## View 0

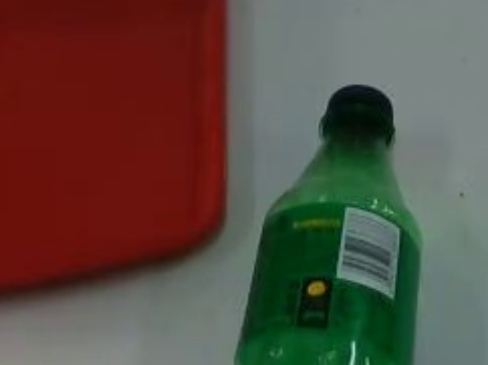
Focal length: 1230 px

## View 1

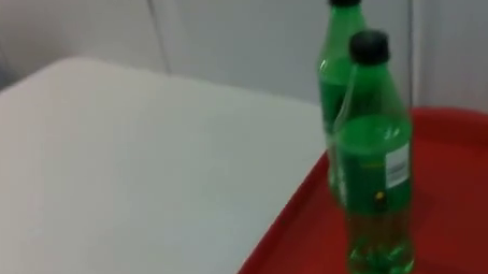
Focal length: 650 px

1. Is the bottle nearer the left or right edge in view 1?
Right.
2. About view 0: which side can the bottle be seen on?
Right.
